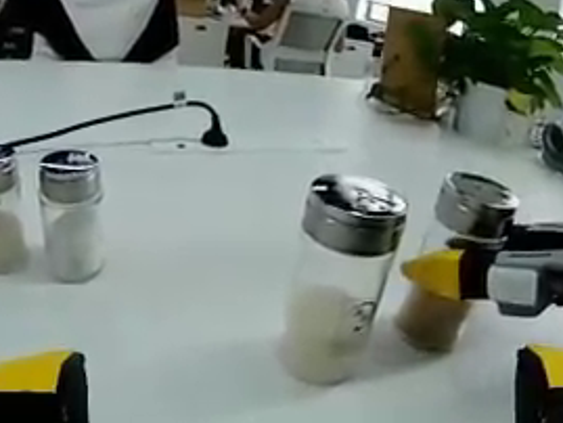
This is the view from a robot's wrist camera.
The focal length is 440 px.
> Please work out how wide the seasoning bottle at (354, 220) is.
I'd estimate 4.6 centimetres.
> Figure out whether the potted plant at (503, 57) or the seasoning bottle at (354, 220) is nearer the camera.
The seasoning bottle is nearer.
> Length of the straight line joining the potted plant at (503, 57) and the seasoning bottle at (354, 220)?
Around 81.0 centimetres.
